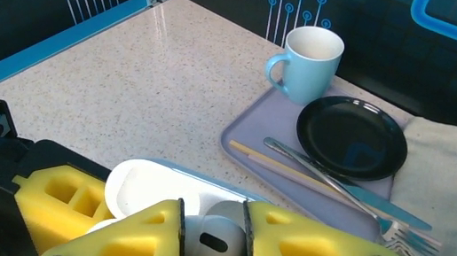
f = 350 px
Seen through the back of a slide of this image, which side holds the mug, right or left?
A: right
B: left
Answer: B: left
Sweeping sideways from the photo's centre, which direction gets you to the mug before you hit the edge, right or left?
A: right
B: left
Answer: A: right
